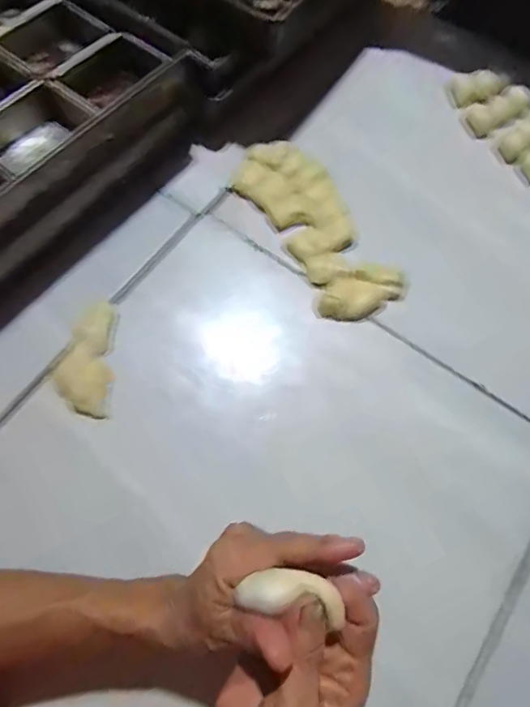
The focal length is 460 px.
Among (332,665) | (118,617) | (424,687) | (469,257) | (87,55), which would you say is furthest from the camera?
(469,257)

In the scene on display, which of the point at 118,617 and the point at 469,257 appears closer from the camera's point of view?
the point at 118,617

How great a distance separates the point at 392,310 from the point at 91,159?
491mm

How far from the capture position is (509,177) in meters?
0.611

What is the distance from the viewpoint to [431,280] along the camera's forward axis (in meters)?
0.713

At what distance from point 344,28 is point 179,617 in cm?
84.8

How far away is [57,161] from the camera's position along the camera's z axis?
0.448 metres

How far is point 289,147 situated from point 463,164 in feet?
0.796

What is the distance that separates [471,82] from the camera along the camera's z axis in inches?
25.35

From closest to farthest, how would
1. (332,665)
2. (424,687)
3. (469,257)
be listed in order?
(332,665) → (424,687) → (469,257)

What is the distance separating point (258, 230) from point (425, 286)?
0.306 m

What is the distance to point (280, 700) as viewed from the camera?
0.764ft

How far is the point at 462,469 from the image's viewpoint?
53.6 centimetres

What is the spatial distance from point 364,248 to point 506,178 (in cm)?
20.7

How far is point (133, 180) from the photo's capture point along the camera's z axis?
569 mm

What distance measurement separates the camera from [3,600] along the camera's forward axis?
320 millimetres

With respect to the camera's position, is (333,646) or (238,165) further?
(238,165)

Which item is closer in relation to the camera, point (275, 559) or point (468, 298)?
point (275, 559)

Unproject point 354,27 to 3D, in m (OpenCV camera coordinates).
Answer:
(0.146, -0.531, 0.742)

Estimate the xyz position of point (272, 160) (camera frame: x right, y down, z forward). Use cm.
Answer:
(1.0, -24.5, 57.9)

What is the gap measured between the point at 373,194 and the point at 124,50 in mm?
360

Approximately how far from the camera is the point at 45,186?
453mm

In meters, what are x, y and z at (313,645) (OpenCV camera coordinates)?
(0.025, 0.151, 0.235)
